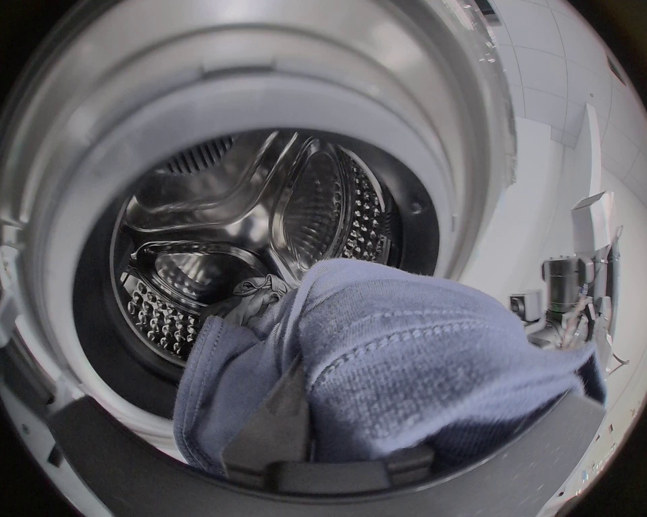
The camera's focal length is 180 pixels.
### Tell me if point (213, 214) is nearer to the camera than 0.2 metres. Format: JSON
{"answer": false}

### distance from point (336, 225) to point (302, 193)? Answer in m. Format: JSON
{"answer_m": 0.136}

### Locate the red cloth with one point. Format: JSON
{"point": null}

